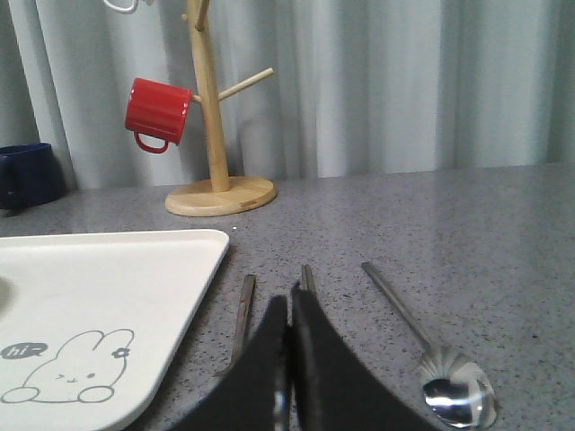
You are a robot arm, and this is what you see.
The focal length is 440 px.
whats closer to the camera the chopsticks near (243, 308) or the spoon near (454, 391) Going with the spoon.
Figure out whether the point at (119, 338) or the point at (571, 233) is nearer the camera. The point at (119, 338) sits closer.
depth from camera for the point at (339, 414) That's 0.064m.
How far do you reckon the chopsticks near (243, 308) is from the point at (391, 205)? About 0.265m apart.
